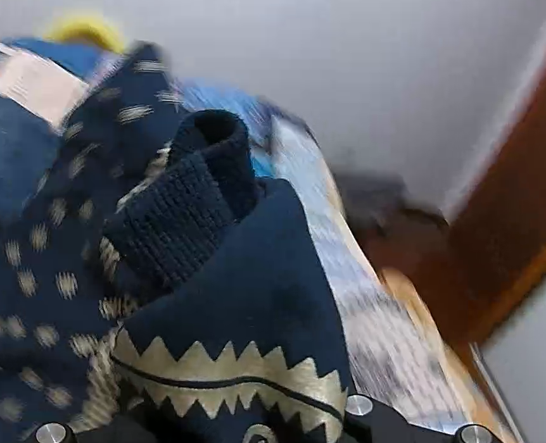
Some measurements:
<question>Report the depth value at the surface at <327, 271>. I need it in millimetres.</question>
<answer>Roughly 579 millimetres.</answer>
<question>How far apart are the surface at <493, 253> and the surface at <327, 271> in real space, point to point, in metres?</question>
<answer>Roughly 1.676 metres.</answer>
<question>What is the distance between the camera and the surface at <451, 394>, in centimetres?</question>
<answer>Roughly 35.1 centimetres.</answer>
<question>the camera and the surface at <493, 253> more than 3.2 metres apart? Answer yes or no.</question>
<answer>No.</answer>
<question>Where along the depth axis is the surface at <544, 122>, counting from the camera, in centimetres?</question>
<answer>Roughly 163.0 centimetres.</answer>
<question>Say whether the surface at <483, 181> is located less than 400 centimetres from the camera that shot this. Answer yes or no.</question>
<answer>Yes.</answer>
